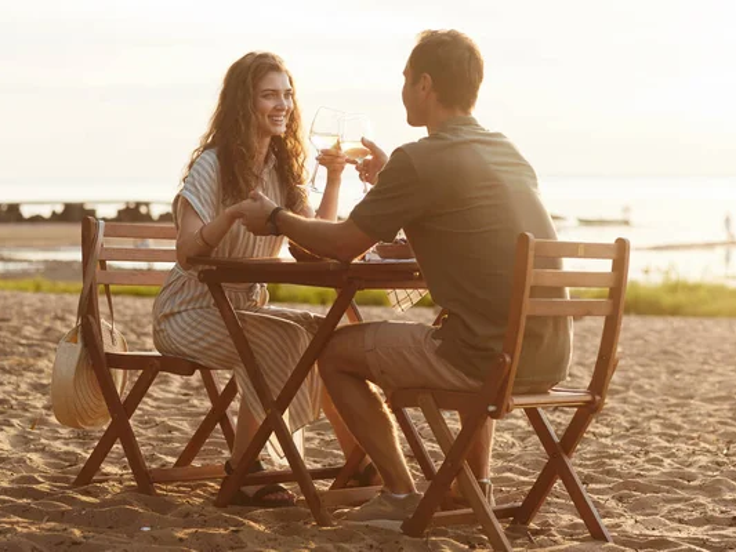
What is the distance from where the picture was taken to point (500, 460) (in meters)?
5.83

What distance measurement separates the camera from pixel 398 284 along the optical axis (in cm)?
423

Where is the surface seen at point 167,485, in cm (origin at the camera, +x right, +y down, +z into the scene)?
(-75, 79, 498)

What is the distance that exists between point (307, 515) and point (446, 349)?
917 mm

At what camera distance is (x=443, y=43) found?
3911mm

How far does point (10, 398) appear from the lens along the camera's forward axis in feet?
23.5

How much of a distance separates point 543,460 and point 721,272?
74.3ft

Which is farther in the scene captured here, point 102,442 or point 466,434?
point 102,442

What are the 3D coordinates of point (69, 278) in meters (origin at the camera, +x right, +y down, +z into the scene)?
(-5.54, 0.04, 24.55)

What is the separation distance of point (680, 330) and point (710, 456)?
7.51m

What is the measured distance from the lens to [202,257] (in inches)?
175

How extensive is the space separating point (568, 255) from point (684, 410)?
3918mm

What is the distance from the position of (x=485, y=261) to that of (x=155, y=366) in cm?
134

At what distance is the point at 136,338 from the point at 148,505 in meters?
6.53

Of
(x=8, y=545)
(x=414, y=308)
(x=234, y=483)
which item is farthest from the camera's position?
(x=414, y=308)

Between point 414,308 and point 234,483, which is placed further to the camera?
point 414,308

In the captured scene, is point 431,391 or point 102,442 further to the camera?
point 102,442

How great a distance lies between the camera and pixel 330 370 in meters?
4.17

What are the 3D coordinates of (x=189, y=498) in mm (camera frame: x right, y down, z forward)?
(-631, 790, 4686)

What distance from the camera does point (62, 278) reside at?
2456 centimetres

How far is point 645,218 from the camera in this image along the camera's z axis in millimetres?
58407

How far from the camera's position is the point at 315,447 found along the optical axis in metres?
6.03

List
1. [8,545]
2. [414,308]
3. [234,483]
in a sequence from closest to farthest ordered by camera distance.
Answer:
[8,545]
[234,483]
[414,308]
